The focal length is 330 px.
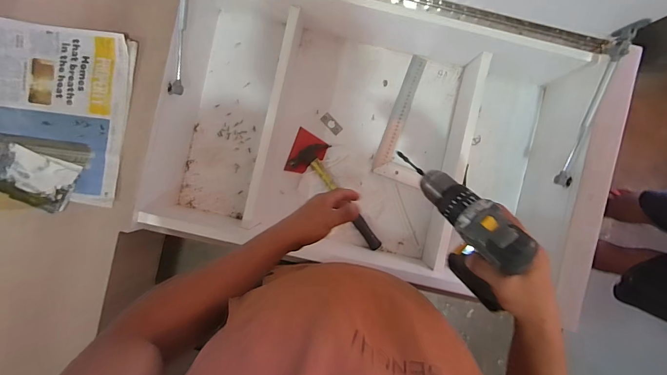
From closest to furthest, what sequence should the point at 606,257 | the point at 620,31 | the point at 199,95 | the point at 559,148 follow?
1. the point at 620,31
2. the point at 559,148
3. the point at 199,95
4. the point at 606,257

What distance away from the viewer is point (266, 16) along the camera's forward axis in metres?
0.76

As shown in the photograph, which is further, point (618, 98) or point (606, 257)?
point (606, 257)

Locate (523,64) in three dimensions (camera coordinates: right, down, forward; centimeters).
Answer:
(46.9, -30.4, 82.0)

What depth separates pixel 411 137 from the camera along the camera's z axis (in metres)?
0.79

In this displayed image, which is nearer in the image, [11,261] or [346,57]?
[11,261]

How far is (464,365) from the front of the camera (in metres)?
0.32

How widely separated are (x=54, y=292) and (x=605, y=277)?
5.007ft

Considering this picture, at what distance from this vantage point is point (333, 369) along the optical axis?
0.829 ft

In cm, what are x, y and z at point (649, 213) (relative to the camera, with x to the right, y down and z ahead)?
(87.4, 7.2, 91.8)

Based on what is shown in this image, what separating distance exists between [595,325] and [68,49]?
1.64m

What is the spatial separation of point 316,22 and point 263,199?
0.42 m

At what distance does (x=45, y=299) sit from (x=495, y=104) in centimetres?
105.7

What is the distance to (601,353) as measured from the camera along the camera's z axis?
110.5 cm

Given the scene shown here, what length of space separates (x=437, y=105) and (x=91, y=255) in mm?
794

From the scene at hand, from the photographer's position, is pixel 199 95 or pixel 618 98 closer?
pixel 618 98

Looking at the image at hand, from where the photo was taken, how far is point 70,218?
620 millimetres

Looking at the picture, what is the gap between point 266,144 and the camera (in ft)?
2.31

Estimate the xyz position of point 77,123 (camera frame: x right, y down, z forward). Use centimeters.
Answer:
(-46.8, -11.7, 60.7)

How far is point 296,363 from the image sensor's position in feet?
0.81

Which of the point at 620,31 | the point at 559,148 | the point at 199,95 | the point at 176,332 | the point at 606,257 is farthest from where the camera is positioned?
the point at 606,257

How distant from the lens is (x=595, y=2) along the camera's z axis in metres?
0.61

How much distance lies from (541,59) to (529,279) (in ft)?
2.24
